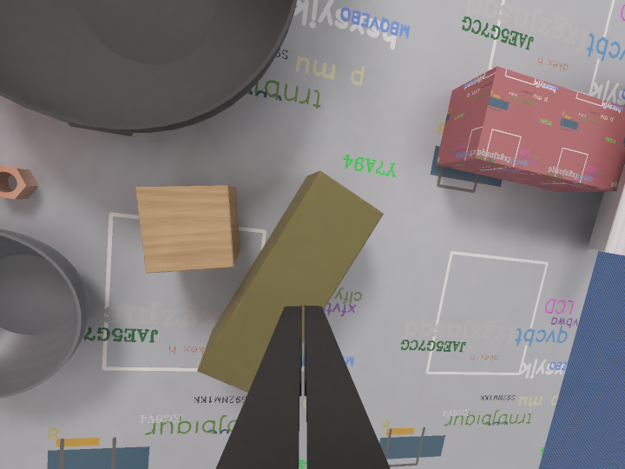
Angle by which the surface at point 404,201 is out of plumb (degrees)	90
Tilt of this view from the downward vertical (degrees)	13
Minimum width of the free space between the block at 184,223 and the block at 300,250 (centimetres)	1.1
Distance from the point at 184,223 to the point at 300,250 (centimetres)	5.7
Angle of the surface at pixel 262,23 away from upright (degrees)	51
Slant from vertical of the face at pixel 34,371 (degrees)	26
